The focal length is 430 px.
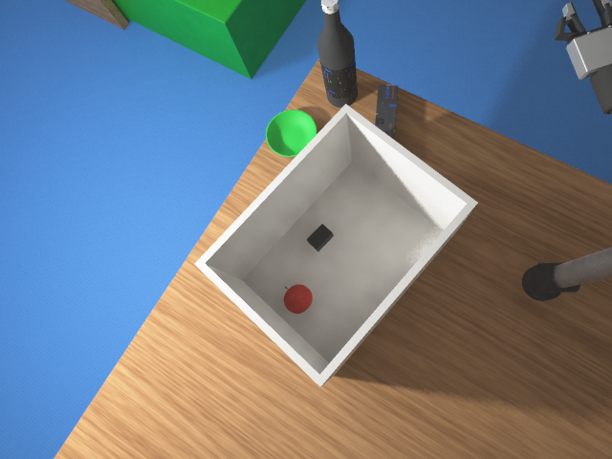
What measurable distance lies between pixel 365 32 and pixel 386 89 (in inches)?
43.33

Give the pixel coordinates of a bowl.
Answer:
(290, 132)

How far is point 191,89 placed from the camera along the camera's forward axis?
6.521 ft

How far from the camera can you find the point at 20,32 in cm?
222.7

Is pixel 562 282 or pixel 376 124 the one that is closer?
pixel 562 282

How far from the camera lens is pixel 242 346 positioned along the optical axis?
92.9cm

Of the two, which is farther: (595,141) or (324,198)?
(595,141)

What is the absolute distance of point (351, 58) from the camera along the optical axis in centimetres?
88.0

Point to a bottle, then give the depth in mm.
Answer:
(337,57), 856 mm

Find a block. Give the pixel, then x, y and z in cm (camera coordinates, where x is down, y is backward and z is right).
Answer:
[319, 237], at (1.8, -92.9, 3.2)

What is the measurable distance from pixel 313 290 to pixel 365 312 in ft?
0.40

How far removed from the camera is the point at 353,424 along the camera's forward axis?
2.802 feet

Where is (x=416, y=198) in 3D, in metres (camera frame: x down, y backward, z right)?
(-0.065, -0.875, 0.231)

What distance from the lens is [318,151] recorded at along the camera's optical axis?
2.656 ft

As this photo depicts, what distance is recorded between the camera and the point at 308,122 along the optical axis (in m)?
1.02

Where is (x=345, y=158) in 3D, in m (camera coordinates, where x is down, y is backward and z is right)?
(-0.159, -0.948, 0.090)

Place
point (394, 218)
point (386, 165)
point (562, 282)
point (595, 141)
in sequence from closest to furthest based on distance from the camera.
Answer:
point (562, 282), point (386, 165), point (394, 218), point (595, 141)

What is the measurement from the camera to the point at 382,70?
1.86 m

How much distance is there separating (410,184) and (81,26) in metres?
2.09

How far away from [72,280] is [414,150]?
1544 mm
